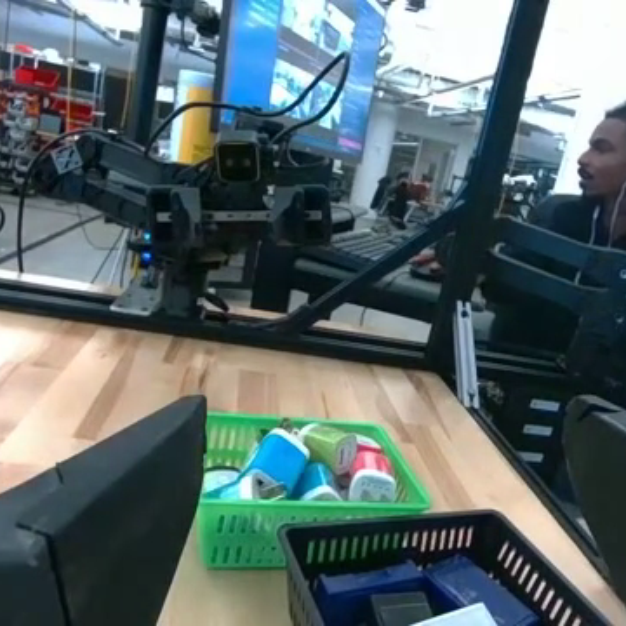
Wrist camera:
Q: How far ahead along the tool axis is the green tray at (237, 524) from the TCP? Give it in mm. Leave out the unit.
A: 171
Q: Horizontal alignment with the green tray at (237, 524) requires moving which way, left or right?
A: left
Q: I'm the arm. In my wrist camera, how far is the green tray at (237, 524) above or below where I'm pointing? Give it in mm.
A: 169 down
